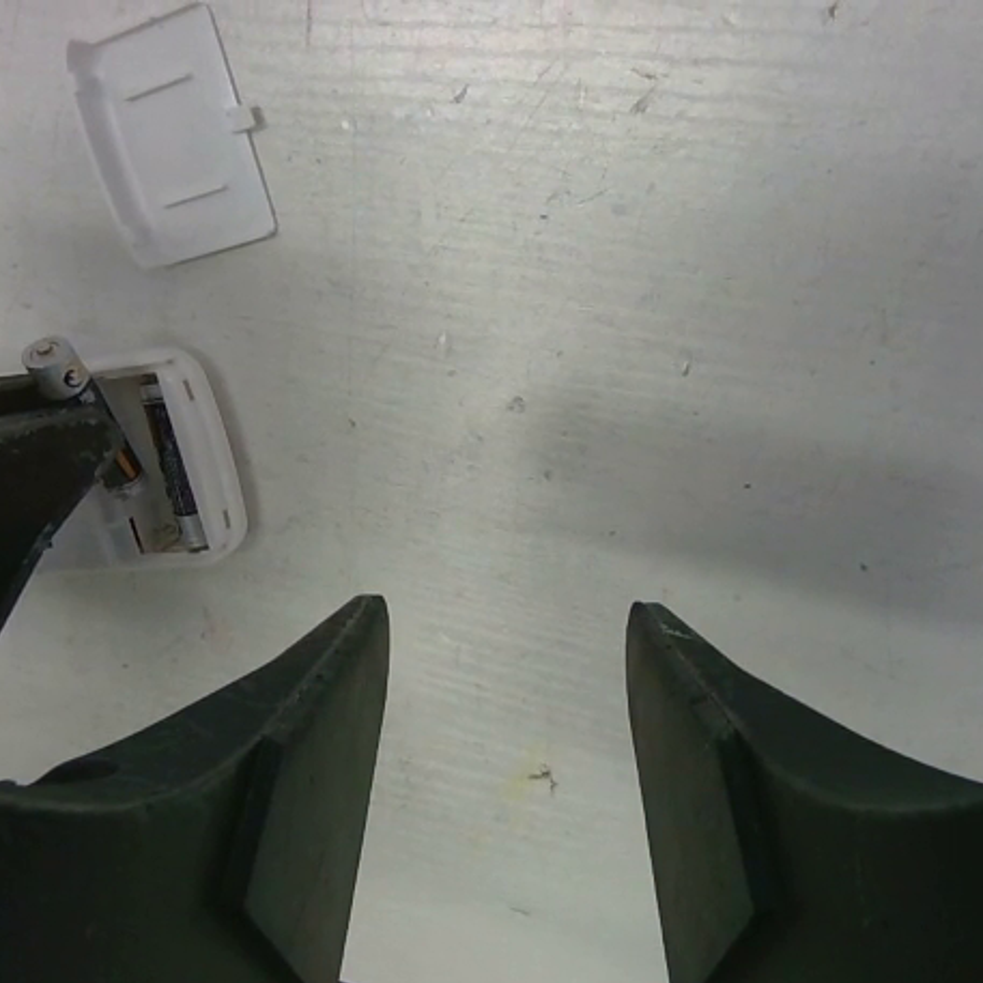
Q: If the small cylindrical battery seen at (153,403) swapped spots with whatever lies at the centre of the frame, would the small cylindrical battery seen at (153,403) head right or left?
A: right
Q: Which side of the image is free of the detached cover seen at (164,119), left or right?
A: right
